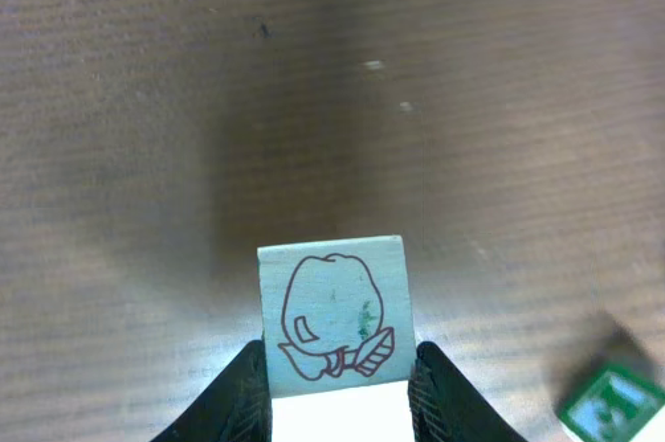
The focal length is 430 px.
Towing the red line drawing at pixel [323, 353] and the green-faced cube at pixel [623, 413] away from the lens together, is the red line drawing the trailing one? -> yes
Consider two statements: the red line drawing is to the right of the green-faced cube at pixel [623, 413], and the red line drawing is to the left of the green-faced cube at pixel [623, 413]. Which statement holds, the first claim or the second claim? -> the second claim
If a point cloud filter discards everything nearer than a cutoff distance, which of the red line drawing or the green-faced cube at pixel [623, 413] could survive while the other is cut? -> the green-faced cube
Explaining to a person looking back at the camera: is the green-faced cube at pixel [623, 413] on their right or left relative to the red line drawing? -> left
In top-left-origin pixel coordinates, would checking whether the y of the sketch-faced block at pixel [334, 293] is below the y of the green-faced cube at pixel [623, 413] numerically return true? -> yes
